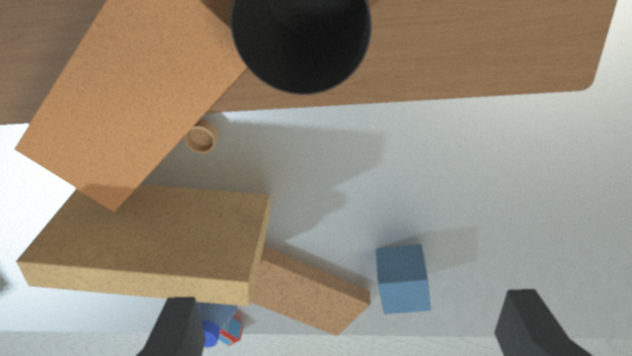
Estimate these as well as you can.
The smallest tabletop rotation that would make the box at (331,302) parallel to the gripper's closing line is 30°.
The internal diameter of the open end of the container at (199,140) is 0.029 metres.
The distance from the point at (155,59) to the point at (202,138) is 0.131 metres.
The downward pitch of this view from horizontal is 53°.
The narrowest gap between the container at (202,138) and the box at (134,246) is 0.062 metres.
